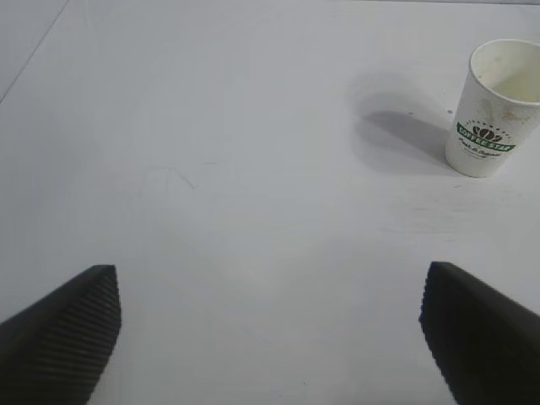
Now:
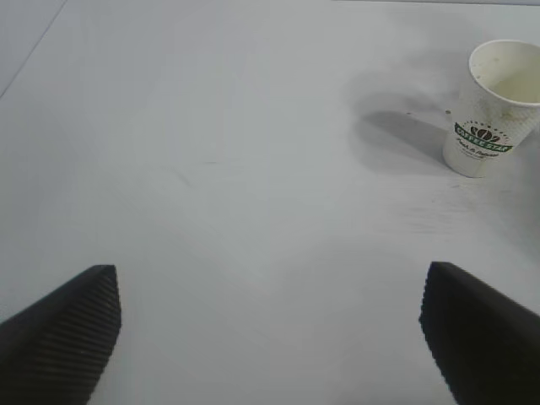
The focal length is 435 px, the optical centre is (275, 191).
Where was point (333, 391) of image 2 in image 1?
[334, 391]
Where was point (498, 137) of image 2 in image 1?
[500, 137]
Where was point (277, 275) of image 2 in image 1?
[277, 275]
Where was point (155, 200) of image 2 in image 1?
[156, 200]
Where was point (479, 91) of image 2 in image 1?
[481, 90]
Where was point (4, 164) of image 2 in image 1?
[6, 165]
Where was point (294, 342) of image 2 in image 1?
[295, 342]
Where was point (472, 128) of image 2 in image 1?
[475, 128]
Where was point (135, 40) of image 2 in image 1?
[137, 41]
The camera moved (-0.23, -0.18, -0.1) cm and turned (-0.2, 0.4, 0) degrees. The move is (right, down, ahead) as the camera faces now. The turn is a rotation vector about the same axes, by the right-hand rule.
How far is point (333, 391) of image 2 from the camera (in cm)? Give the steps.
Match in image 1: (334, 391)
Lens distortion: small
With the camera's turn undone = (334, 391) rotated by (0.2, -0.4, 0) degrees = (331, 389)
Shift in x = 331 − 333 = -2 px, too small to triangulate
Estimated depth ≈ 33.5 cm
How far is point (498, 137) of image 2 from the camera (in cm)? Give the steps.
Match in image 1: (500, 137)
Lens distortion: small
With the camera's turn undone = (500, 137) rotated by (0.2, -0.4, 0) degrees = (496, 136)
Shift in x = 496 − 498 = -2 px, too small to triangulate
Estimated depth ≈ 39.8 cm
